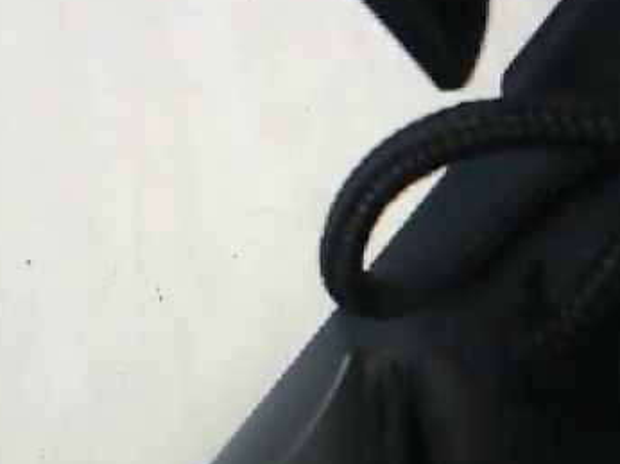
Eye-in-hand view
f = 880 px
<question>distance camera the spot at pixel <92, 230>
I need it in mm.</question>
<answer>Roughly 346 mm</answer>
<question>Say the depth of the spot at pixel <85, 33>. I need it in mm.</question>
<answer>Roughly 367 mm</answer>
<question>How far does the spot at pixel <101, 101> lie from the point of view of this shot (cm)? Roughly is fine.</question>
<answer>Roughly 35 cm</answer>
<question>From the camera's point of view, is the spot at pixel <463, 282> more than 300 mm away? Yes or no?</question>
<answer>No</answer>
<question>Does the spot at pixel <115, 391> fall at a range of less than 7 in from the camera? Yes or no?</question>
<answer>No</answer>
